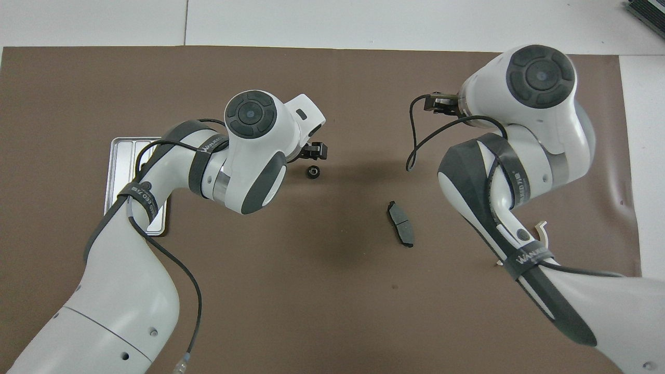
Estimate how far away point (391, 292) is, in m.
0.852
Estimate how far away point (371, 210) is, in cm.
87.0
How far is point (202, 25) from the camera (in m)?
0.936
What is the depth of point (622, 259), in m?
0.858
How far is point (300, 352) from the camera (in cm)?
82.4
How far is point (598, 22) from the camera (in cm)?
95.1
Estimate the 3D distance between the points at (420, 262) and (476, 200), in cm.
46.5
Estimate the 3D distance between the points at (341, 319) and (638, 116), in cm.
91.2
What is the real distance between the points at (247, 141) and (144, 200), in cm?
15.4
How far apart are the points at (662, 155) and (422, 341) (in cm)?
76.3
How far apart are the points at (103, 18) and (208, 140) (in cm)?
70.6
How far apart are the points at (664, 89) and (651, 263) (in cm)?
45.4
